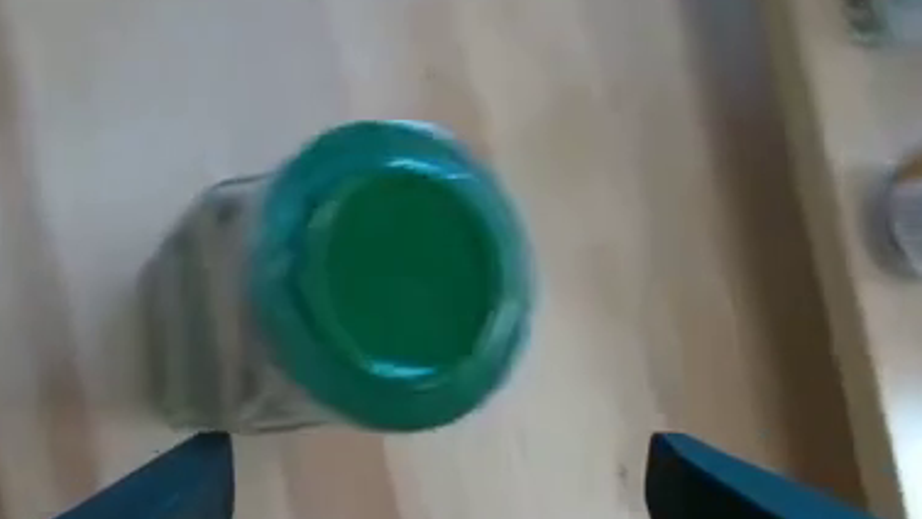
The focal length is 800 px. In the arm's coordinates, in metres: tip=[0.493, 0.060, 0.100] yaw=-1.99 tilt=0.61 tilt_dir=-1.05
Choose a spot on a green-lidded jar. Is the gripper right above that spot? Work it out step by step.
Green-lidded jar: pixel (368, 290)
Where the gripper would land: (251, 443)
Error right in the picture ≈ -0.011 m, ignoring height (the point only appears right of the landing spot because of the viewpoint)
Error up in the picture ≈ 0.023 m
Picture right, in the arm's axes = (cos(yaw), sin(yaw)) = (cos(-1.99), sin(-1.99)) = (-0.407, -0.913)
Picture up, in the arm's axes = (-sin(yaw), cos(yaw)) = (0.913, -0.407)
Move = error right × picture right + error up × picture up = -0.011 × (-0.407, -0.913) + 0.023 × (0.913, -0.407) = (0.025, 0.001) m
New position = tip + move = (0.493, 0.060) + (0.025, 0.001) = (0.518, 0.061) m
Distance to move = √(0.025² + 0.001²) = 0.025 m
Lined up (within 0.02 m)? 0.025 ≥ 0.02, so no
